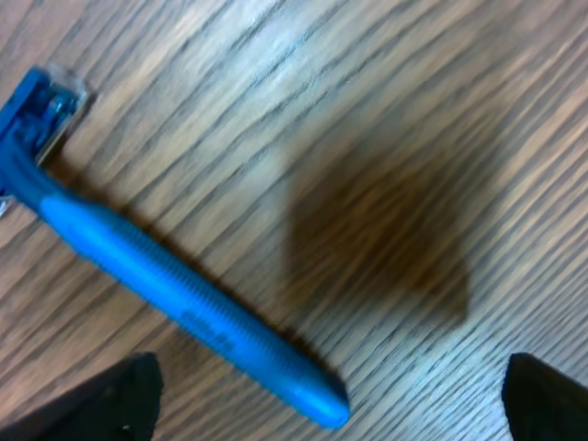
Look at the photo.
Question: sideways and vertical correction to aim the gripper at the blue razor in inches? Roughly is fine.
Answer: Adjust 3in left and 2in up.

